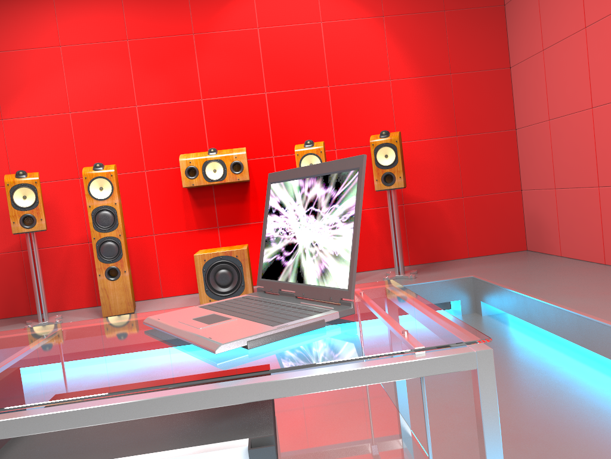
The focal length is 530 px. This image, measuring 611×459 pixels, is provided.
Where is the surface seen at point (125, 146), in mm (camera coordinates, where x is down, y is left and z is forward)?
(-637, 1391, 4077)

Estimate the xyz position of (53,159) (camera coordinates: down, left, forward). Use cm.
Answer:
(-53, 192, 404)

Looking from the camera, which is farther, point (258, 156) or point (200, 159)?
point (258, 156)

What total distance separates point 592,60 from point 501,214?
1429 millimetres

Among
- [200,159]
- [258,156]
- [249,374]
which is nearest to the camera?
[249,374]

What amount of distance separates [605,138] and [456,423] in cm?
220

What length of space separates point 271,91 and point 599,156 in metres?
2.35

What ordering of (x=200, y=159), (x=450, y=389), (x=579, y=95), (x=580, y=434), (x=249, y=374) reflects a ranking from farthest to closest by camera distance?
1. (x=200, y=159)
2. (x=579, y=95)
3. (x=450, y=389)
4. (x=580, y=434)
5. (x=249, y=374)

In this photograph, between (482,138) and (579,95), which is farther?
(482,138)

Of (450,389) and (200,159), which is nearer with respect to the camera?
(450,389)

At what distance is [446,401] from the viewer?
2201mm

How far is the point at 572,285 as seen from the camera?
292 centimetres

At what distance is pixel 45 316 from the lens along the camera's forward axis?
361 cm

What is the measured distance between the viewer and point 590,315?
2300 millimetres

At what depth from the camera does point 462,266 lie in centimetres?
397

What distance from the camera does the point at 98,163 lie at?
3.56m

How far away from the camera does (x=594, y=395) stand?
6.85ft

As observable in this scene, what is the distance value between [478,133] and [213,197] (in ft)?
7.24

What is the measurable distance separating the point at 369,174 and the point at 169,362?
3590 mm

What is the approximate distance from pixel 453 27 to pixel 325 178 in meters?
3.72

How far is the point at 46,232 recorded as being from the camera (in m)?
4.06

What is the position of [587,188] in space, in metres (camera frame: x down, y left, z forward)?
(-0.27, -1.86, 3.49)

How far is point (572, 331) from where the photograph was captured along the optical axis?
2432 millimetres
